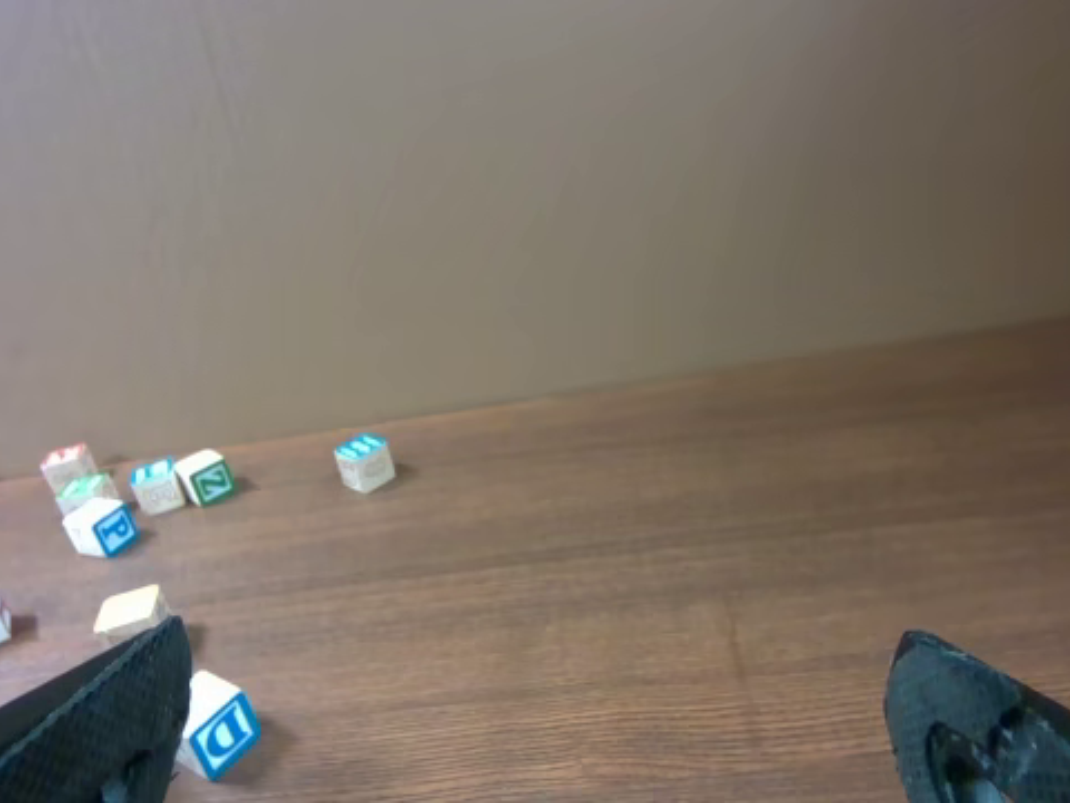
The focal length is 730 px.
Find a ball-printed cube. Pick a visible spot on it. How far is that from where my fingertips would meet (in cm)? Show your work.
Where the fingertips would meet: at (537, 664), depth ≈ 9.5 cm
Ball-printed cube: at (103, 531), depth ≈ 50.1 cm
Ahead = object depth - fingertip depth = 50.1 - 9.5 = 40.6 cm
Right of the fingertips ≈ -30.4 cm
Down from the fingertips ≈ 5.8 cm
Distance = √(ahead² + right² + down²) = √(40.6² + (-30.4)² + 5.8²) = 51.1 cm
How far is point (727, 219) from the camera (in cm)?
57.8
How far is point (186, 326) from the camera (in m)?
0.607
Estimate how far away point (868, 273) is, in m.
0.599
